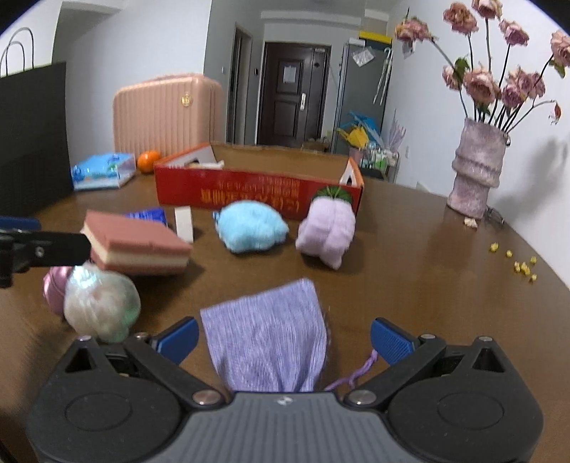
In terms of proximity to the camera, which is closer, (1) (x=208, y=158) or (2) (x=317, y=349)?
(2) (x=317, y=349)

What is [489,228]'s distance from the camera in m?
0.494

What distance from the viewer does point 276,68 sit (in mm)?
3792

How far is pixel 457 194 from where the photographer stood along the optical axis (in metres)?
0.542

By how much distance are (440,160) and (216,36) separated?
8.870 ft

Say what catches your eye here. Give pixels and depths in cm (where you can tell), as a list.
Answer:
- table (410,271): 30.8 cm
- ribbed lilac pouch (267,338)

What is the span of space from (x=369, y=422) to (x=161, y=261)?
224mm

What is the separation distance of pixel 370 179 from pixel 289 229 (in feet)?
1.353

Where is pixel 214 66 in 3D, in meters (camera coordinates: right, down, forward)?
(-0.809, -2.162, 2.347)

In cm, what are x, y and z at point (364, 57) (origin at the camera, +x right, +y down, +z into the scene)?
(86.7, -220.7, 221.4)

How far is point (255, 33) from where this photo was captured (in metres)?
3.126

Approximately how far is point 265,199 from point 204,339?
235mm

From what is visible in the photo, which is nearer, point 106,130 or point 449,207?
point 449,207

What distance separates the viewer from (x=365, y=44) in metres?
2.143

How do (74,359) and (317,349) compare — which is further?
(317,349)

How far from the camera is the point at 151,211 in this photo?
1.054 ft

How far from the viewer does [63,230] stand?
1.020 ft

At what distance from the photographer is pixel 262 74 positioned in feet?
12.746
